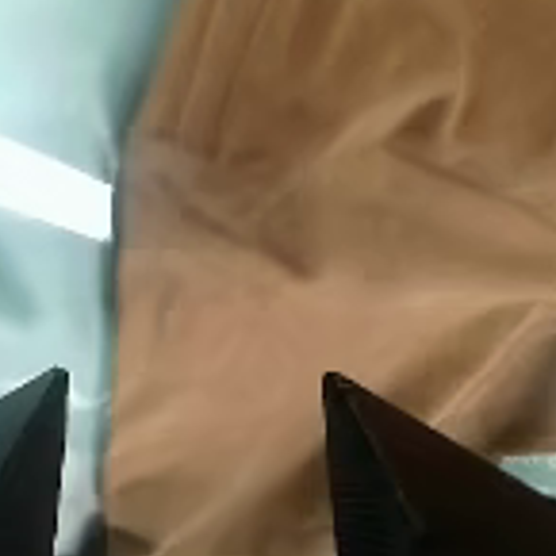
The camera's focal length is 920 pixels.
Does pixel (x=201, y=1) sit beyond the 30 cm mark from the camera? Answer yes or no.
No.
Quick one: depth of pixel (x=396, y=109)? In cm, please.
16.9 cm.
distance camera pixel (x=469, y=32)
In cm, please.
16.6 cm.
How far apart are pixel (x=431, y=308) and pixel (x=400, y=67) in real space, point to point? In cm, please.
7.6 cm.
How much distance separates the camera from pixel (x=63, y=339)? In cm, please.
18.2 cm.
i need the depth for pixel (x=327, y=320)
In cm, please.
20.9 cm.
